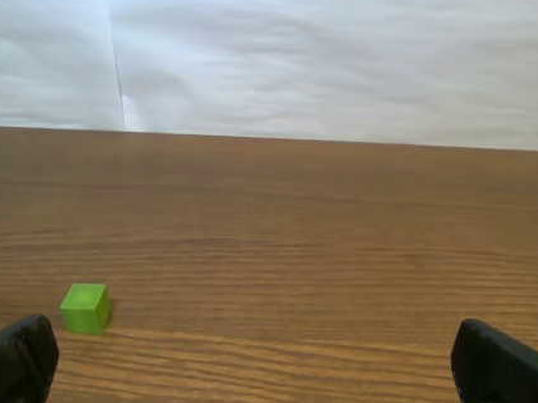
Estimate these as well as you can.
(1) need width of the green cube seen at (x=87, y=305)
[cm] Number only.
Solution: 3.6
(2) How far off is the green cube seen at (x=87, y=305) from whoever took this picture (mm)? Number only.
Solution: 298
